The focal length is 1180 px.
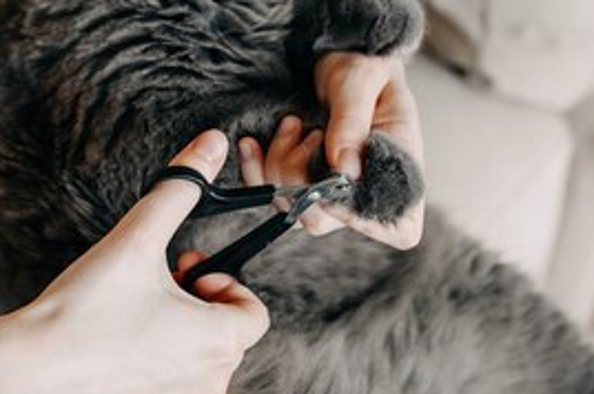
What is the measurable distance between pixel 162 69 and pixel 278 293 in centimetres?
21

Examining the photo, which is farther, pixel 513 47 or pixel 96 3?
pixel 513 47

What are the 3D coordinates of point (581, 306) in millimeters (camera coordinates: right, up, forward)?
(377, -145, 1564)

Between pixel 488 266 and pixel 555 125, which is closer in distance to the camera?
pixel 488 266

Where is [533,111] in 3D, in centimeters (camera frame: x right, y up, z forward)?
(27, 10, 138)

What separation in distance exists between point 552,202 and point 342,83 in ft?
1.90

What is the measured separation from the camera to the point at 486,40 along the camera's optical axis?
1.34m

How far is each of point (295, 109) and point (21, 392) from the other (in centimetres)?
32

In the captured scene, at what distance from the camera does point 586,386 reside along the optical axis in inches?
43.8

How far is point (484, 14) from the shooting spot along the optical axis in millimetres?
1324

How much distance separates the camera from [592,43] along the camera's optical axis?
1.30 m

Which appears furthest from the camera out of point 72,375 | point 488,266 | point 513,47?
point 513,47

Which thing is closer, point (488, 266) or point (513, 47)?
point (488, 266)

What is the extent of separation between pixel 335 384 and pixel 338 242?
13cm

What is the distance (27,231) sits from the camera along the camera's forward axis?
0.97 meters

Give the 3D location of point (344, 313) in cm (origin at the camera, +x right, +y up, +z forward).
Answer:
(4, -10, 102)

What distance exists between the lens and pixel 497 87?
137 centimetres

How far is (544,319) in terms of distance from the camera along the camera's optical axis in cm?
112

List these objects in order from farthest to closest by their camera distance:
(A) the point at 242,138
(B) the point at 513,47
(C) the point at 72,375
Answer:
(B) the point at 513,47, (A) the point at 242,138, (C) the point at 72,375

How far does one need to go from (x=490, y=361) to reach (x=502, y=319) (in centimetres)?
5

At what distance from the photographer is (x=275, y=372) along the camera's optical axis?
3.15 feet

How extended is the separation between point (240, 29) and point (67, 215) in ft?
0.69

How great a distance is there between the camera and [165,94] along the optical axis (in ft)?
3.11
